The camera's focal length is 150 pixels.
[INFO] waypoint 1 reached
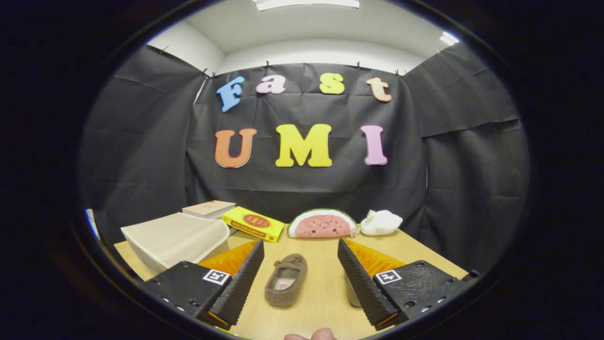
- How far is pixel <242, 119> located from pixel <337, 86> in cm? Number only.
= 76.1
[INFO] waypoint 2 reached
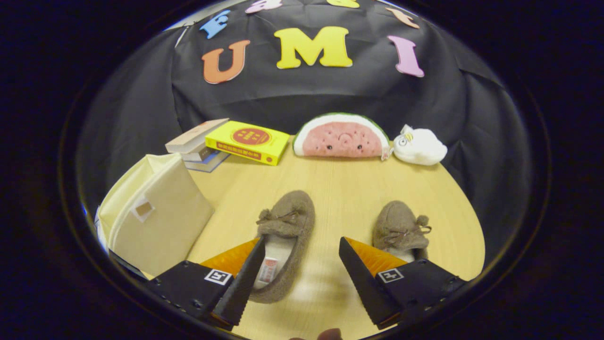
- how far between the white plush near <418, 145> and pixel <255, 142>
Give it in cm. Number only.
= 52.6
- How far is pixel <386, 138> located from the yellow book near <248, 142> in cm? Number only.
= 44.0
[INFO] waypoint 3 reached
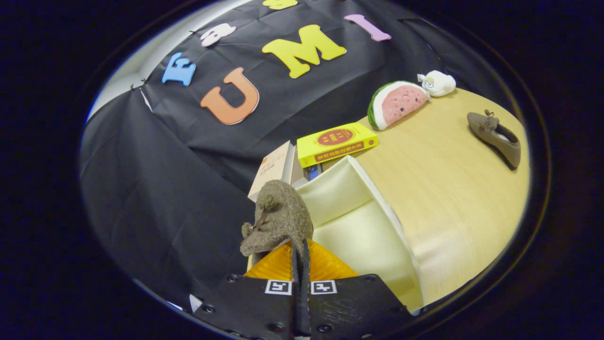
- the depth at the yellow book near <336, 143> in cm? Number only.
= 47.5
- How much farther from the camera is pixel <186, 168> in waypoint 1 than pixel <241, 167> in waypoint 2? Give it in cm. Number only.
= 45.8
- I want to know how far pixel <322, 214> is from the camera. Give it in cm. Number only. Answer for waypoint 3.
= 31.7
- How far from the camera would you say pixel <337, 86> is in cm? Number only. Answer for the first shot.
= 95.5
